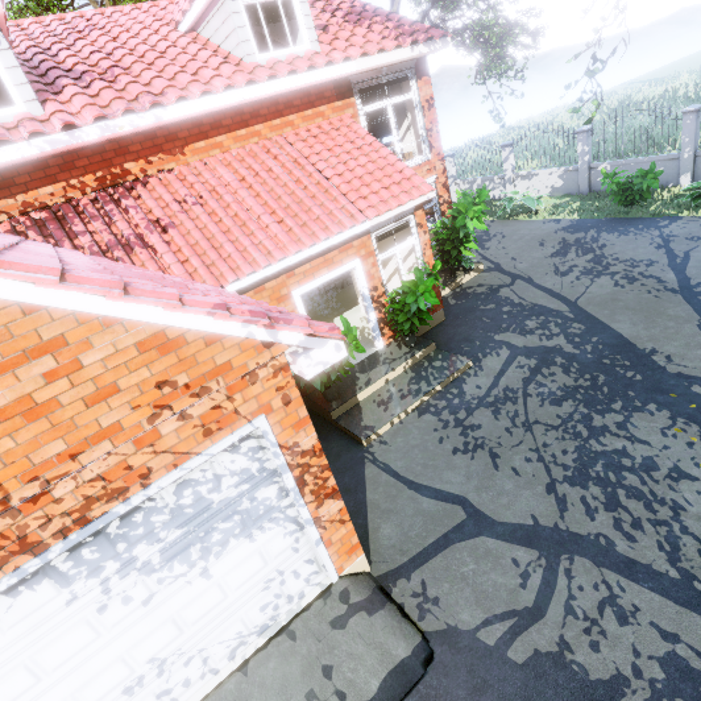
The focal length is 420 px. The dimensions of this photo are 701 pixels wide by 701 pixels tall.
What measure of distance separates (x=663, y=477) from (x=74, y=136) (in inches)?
404

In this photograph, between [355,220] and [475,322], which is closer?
[355,220]

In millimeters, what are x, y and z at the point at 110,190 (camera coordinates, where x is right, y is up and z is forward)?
(-4609, 3071, 7845)

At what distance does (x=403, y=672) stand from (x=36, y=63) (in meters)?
12.2

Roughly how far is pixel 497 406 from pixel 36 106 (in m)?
9.57

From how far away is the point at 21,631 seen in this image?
11.1 feet

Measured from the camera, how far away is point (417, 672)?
445 centimetres

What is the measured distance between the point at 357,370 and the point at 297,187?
4.12 metres

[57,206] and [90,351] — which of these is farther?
[57,206]

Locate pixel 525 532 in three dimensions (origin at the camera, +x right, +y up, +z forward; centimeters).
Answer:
(220, -230, 547)

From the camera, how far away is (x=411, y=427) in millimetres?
7814

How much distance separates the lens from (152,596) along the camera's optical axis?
3972mm

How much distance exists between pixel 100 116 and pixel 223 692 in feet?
28.7

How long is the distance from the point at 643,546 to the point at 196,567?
492 centimetres

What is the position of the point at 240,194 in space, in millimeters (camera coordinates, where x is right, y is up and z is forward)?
(-2231, 3159, 8359)

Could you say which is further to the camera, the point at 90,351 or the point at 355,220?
the point at 355,220

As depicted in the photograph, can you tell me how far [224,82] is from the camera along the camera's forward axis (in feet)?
26.4

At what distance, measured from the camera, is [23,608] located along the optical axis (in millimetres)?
3339

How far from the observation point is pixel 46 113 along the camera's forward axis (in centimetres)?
697

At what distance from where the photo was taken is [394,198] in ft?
29.7

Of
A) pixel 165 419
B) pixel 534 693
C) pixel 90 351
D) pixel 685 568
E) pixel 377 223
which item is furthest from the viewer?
pixel 377 223

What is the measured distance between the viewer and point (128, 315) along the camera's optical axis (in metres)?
2.92

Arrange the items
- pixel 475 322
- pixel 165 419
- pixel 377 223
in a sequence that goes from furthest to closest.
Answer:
pixel 475 322
pixel 377 223
pixel 165 419
